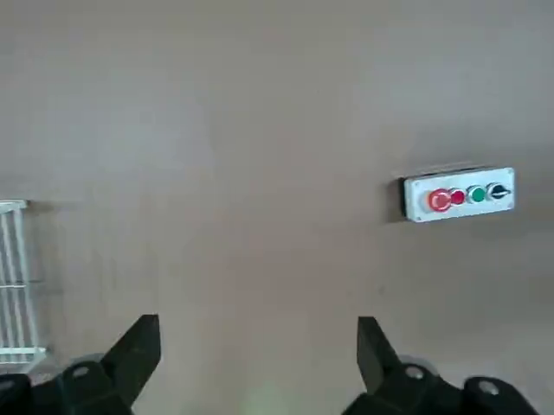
rack (x, y) = column 16, row 290
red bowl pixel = no red bowl visible
estimated depth of pixel column 286, row 296 = 65.1 cm
